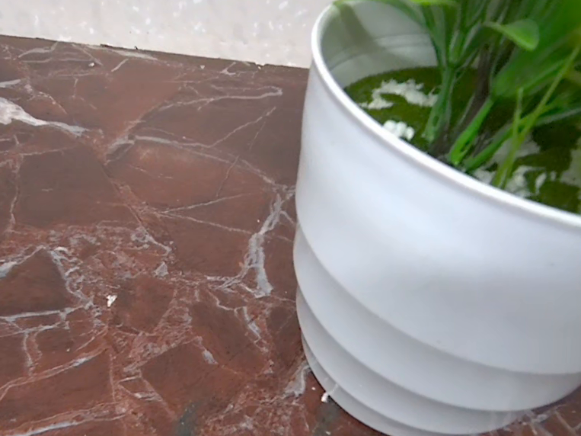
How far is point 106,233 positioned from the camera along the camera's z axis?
9.89 inches

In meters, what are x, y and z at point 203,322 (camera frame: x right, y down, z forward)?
(-0.039, 0.044, 0.221)

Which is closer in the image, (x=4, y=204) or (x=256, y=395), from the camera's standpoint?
(x=256, y=395)

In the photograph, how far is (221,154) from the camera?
31.9cm

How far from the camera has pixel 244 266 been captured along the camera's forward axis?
252mm

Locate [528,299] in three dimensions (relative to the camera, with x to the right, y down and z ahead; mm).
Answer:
(53, 18, 125)

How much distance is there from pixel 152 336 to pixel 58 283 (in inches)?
2.07

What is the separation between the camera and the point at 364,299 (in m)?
0.150

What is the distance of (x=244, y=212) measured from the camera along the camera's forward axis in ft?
0.925

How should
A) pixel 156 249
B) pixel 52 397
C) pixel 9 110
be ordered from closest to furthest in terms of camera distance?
pixel 52 397
pixel 156 249
pixel 9 110

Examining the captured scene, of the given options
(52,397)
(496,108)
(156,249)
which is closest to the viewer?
(496,108)

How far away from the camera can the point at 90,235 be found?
0.814 ft

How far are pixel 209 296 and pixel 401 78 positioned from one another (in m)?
0.114

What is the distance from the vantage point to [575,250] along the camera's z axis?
114mm

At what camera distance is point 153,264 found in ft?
0.792

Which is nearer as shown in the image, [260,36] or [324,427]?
[324,427]

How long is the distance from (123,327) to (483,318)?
0.144 metres

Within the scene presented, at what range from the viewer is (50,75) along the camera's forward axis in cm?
35.6

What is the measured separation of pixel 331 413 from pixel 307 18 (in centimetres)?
31.0

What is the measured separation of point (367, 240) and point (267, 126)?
0.731 feet

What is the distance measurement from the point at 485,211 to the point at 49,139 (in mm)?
265

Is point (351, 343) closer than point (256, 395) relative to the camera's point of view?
Yes

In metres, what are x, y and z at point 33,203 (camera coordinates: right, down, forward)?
(-0.136, -0.007, 0.258)
